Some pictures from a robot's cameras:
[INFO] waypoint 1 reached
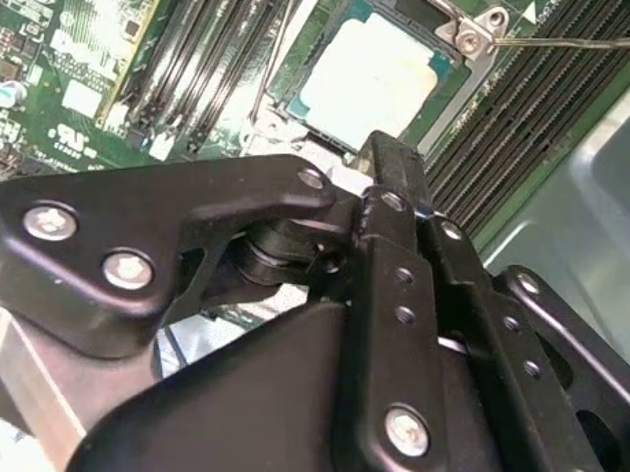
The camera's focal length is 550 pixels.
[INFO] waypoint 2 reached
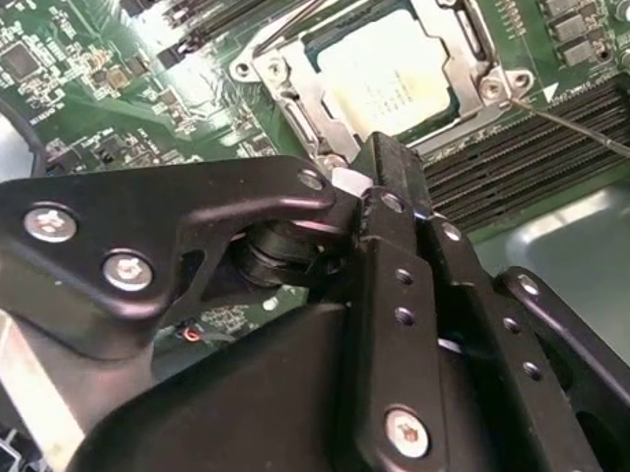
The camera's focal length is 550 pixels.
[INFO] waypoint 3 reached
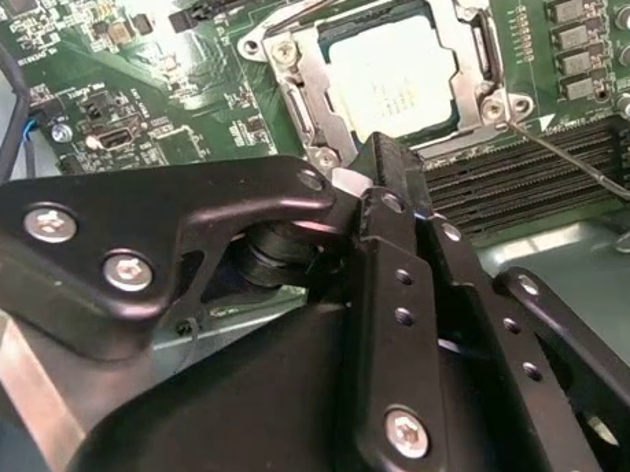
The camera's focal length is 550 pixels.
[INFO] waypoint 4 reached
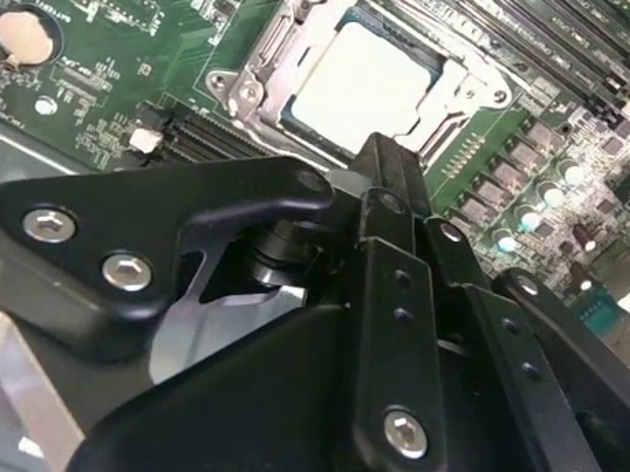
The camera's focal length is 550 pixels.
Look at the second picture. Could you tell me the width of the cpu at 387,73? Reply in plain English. In reality, the cpu at 387,73 is 1.9 inches wide.
